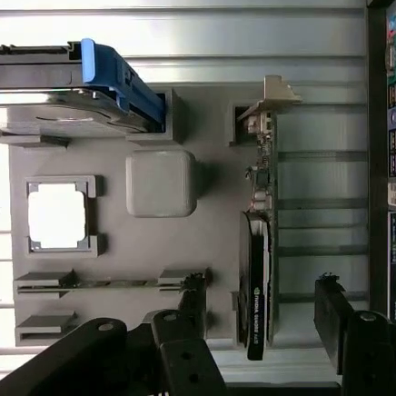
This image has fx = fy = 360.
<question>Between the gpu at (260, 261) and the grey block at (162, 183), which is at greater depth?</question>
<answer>It would be the gpu.</answer>
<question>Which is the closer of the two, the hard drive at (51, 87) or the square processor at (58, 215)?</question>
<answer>The hard drive is closer to the camera.</answer>
